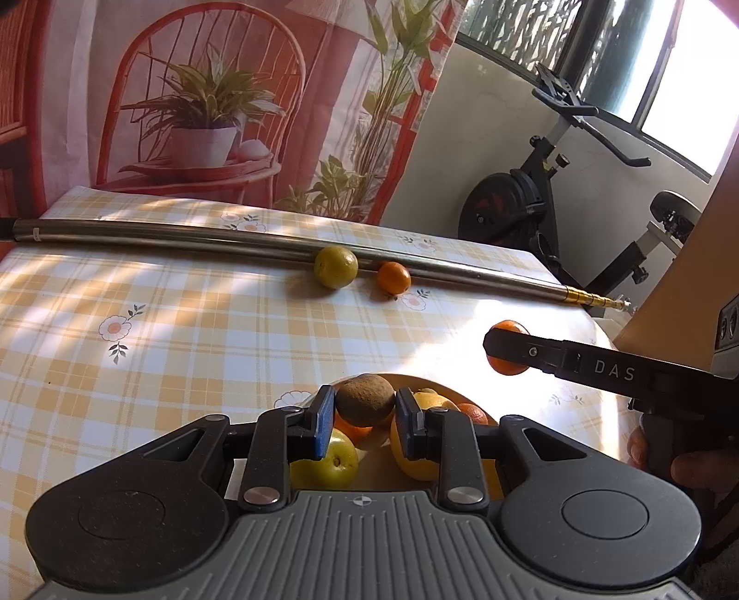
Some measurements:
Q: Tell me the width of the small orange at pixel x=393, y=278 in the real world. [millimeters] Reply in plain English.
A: The real width of the small orange at pixel x=393, y=278 is roughly 41 millimeters.
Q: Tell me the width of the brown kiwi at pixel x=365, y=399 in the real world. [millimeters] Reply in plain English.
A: The real width of the brown kiwi at pixel x=365, y=399 is roughly 24 millimeters.
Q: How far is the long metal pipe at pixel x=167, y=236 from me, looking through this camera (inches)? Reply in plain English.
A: Relative to the camera, the long metal pipe at pixel x=167, y=236 sits at a depth of 13.0 inches.
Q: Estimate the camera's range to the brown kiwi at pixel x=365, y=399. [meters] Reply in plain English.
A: Seen from the camera, the brown kiwi at pixel x=365, y=399 lies at a depth of 0.140 meters.
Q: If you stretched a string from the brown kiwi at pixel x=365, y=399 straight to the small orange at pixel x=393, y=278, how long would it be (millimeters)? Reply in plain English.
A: Taking depth into account, the brown kiwi at pixel x=365, y=399 and the small orange at pixel x=393, y=278 are 268 millimeters apart.
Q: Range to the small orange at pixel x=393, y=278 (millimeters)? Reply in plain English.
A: Measured from the camera, the small orange at pixel x=393, y=278 is 394 millimeters away.
